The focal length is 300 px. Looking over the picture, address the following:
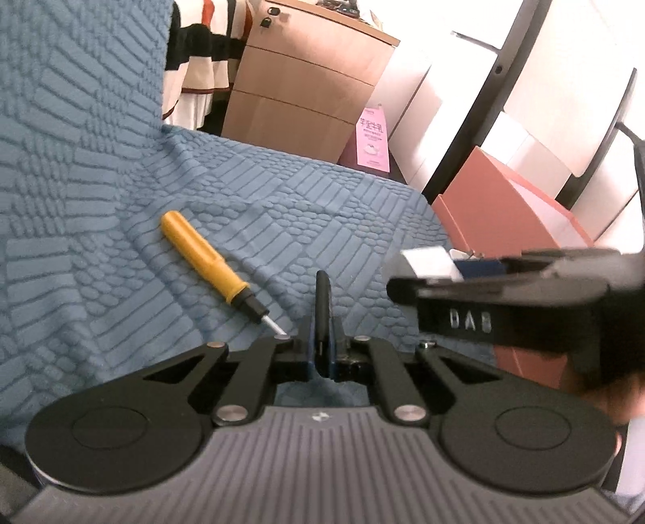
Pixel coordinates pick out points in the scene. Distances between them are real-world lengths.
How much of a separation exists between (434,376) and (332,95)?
1.007 metres

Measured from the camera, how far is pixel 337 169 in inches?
16.15

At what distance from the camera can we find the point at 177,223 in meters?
0.233

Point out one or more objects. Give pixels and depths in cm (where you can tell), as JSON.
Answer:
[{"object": "thin black bar", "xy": [322, 302]}, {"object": "yellow-handled screwdriver", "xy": [210, 265], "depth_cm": 22.0}]

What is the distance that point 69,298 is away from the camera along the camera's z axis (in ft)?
0.496

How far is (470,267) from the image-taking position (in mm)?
213

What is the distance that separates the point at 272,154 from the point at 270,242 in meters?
0.159

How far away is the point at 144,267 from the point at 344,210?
22.6cm

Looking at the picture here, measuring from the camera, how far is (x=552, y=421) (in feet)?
0.145

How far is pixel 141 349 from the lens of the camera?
0.551ft

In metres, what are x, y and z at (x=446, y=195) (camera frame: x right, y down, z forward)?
(0.184, -0.082, 0.412)

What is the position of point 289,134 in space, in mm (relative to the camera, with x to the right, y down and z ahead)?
(-114, -417, 1013)

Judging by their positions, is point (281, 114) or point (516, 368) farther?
point (281, 114)

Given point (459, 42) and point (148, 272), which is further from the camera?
point (459, 42)

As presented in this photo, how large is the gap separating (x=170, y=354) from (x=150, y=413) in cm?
14.1

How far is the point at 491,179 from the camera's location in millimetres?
330

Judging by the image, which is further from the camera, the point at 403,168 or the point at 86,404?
the point at 403,168

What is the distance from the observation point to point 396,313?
0.271 meters
